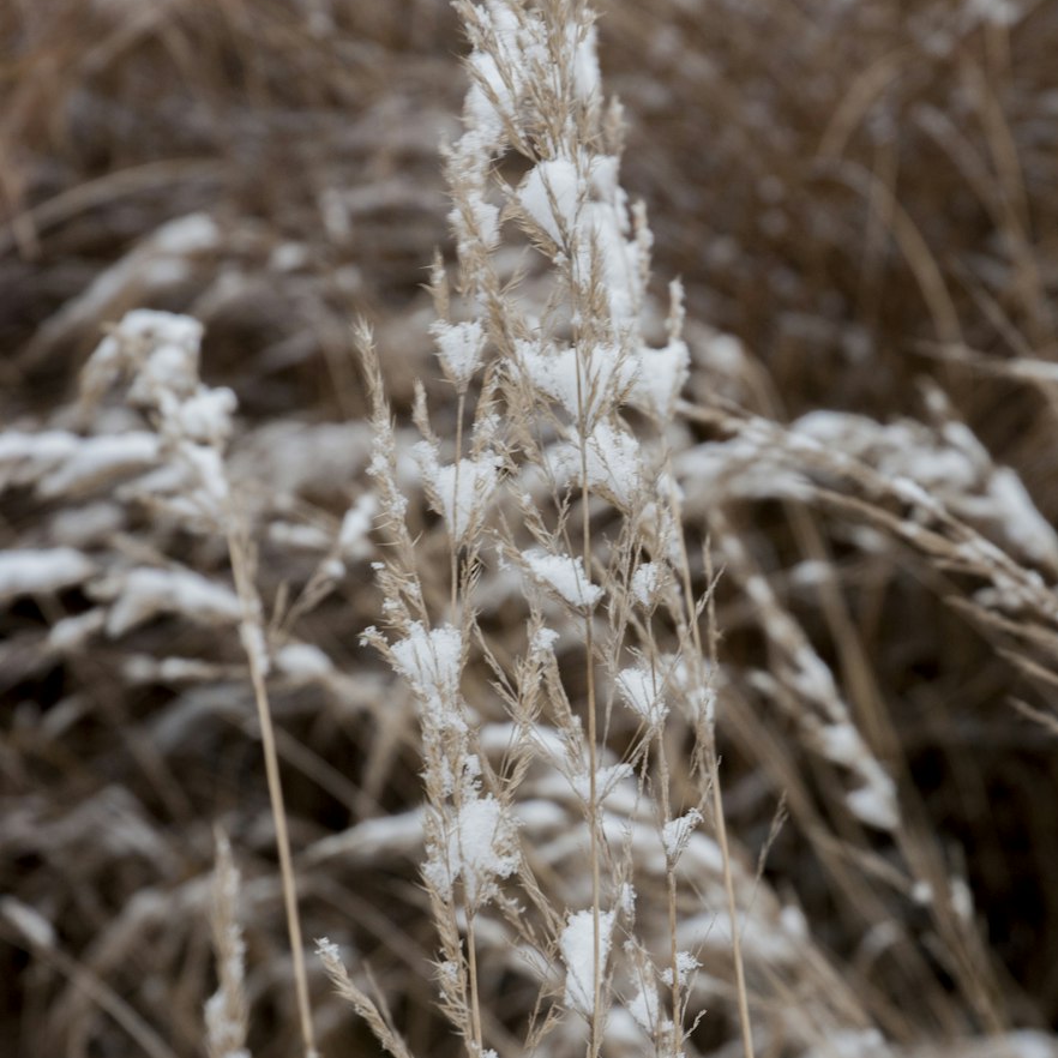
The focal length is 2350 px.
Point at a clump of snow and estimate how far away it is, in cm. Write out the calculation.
Position in the image: (585, 956)
Edges: (579, 1014), (590, 912)
Apparent size = sqrt((590 - 579)**2 + (1014 - 912)**2) = 103 px
Actual size ~ 2.1 cm
Distance = focal length * actual size / apparent size = 2350 * 2.1 / 103 = 47.9 cm
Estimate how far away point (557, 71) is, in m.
0.46
